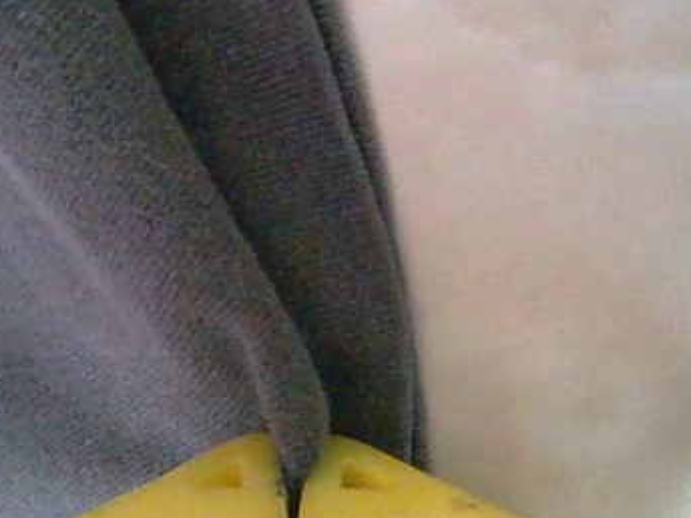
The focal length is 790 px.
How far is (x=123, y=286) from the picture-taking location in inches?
3.77

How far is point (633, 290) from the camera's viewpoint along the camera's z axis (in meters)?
0.080

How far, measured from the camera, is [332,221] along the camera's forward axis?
0.295 feet

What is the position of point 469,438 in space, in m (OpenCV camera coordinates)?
(0.014, 0.021, 0.095)

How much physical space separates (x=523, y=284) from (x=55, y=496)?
81 millimetres

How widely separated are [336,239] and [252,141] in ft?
0.048

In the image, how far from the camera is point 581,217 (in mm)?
80

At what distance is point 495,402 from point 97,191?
0.168 feet

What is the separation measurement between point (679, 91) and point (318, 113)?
1.41 inches

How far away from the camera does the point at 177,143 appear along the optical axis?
0.295 feet

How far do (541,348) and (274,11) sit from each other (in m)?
0.046

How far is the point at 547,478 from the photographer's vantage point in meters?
0.093

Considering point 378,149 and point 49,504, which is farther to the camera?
point 49,504

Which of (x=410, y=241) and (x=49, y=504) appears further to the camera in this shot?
(x=49, y=504)

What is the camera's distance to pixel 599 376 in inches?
3.37

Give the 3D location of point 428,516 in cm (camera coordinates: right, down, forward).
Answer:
(0.7, 2.3, 7.4)

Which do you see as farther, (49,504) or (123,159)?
(49,504)

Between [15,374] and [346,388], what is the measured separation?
2.10 inches

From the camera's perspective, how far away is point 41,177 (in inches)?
3.57

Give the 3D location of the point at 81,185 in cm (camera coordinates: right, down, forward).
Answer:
(-3.1, -0.9, 9.0)

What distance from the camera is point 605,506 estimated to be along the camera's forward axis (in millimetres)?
91
